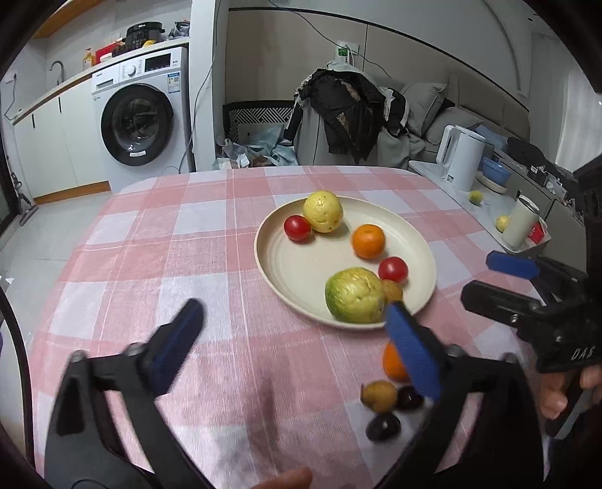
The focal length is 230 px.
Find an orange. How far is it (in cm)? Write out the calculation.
Pixel: (368, 241)
Endpoints: (366, 259), (369, 224)
Apparent size = sqrt((369 - 366)^2 + (259 - 224)^2) = 35 px
True size: about 3.8 cm
Distance = focal length * true size / apparent size = 230 * 3.8 / 35 = 25.0 cm
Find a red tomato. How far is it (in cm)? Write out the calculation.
Pixel: (297, 228)
Endpoints: (296, 215), (298, 242)
Apparent size = sqrt((298 - 296)^2 + (242 - 215)^2) = 27 px
True size: about 3.1 cm
Distance = focal length * true size / apparent size = 230 * 3.1 / 27 = 26.4 cm
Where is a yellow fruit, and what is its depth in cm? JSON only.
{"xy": [323, 211], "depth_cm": 25.8}
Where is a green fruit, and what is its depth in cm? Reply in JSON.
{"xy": [354, 295], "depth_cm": 16.0}
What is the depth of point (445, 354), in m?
0.06
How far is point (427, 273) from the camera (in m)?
0.21
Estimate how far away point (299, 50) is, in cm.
127.4
